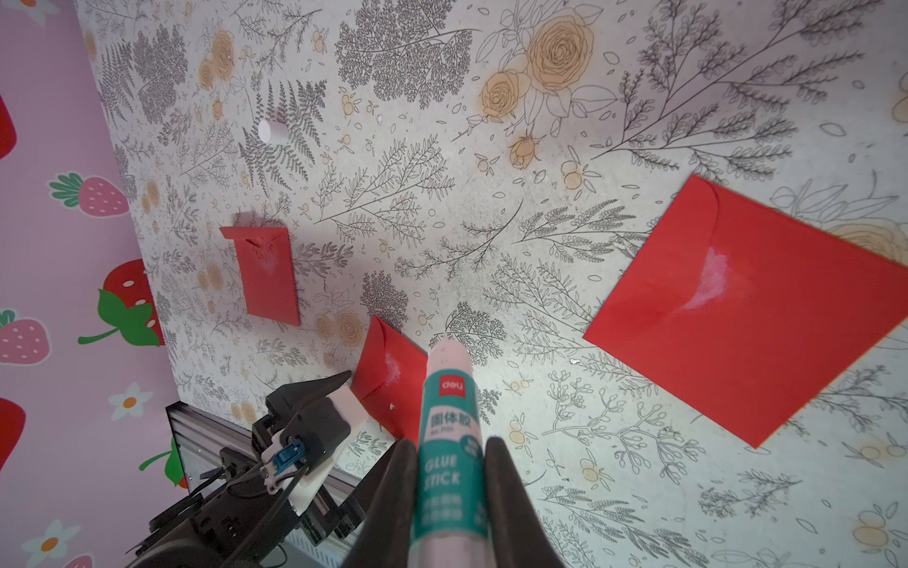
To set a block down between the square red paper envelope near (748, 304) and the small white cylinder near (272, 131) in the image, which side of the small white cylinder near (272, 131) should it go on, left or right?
right
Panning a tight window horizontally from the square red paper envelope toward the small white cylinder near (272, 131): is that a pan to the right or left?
left
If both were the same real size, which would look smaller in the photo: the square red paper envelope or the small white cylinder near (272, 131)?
the small white cylinder
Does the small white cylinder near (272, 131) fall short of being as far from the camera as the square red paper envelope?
no
